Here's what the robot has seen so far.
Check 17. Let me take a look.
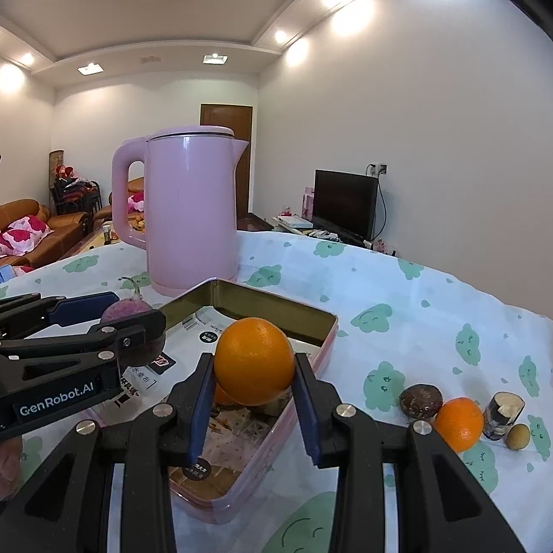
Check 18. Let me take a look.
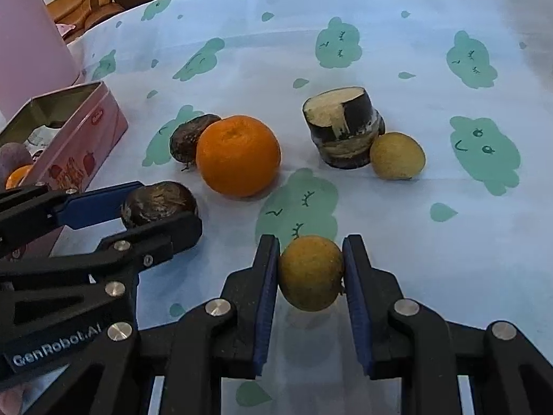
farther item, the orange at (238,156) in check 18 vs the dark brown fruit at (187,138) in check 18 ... dark brown fruit
